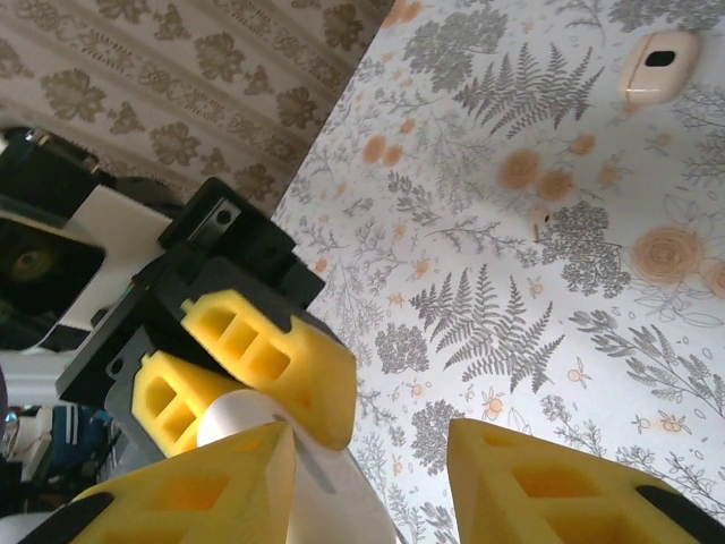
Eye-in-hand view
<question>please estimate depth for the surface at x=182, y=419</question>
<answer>about 5.3 in</answer>
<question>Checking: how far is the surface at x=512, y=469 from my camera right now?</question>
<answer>about 2.7 in</answer>
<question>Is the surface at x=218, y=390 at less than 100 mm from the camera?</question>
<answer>no</answer>
